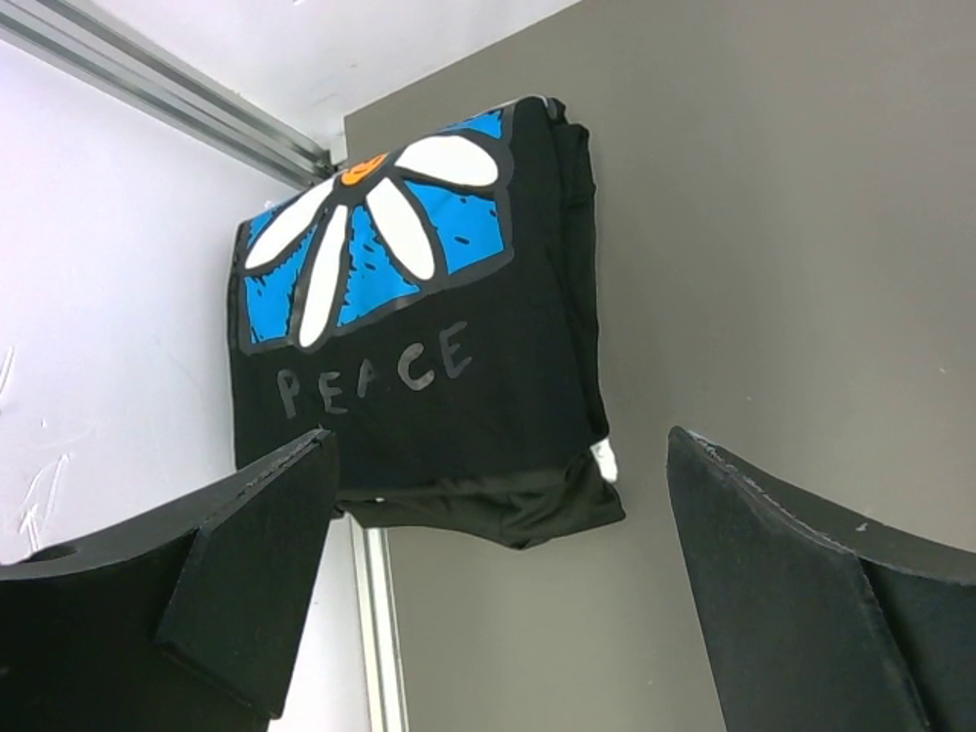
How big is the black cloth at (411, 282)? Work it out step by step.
Real span: about 21.5 cm
Edges: (400, 152), (433, 524)
Span in pixels = sqrt((433 - 400)^2 + (524 - 152)^2) = 373 px
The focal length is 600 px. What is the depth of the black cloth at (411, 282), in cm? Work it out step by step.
Depth = focal length * real span / span in pixels = 600 * 21.5 / 373 = 34.6 cm
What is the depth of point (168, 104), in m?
0.379
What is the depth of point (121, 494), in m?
0.318
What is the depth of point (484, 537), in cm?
35.3
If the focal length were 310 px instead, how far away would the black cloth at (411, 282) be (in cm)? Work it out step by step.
Depth = focal length * real span / span in pixels = 310 * 21.5 / 373 = 17.9 cm
